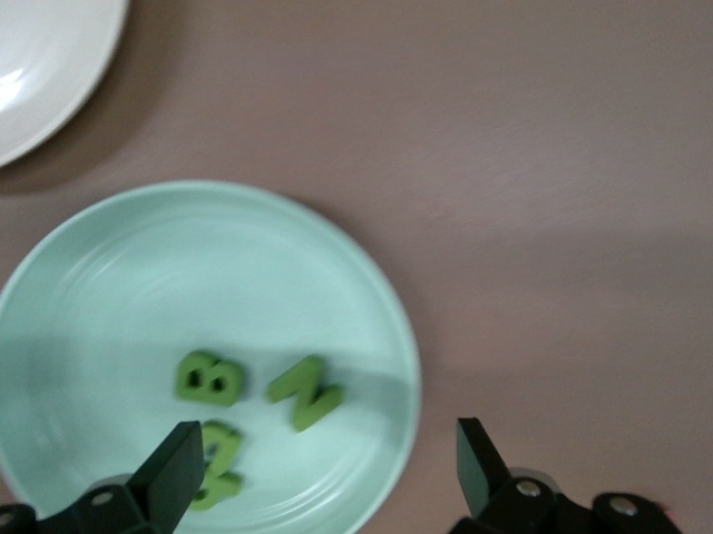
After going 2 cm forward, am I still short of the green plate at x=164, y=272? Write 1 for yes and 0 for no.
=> 1
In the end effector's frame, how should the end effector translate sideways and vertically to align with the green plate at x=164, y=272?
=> Left 8.3 cm and up 5.3 cm.
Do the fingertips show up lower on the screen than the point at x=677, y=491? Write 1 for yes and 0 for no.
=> 0.
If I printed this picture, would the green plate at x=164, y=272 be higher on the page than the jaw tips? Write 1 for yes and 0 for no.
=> 1.
